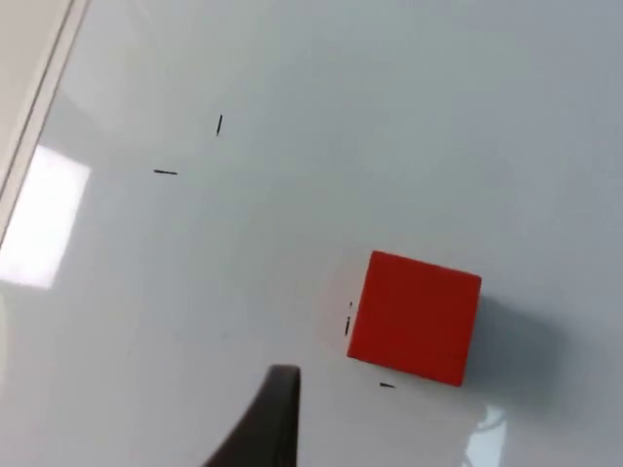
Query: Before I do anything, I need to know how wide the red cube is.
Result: 4.8 centimeters
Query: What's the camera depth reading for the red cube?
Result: 25.8 centimeters
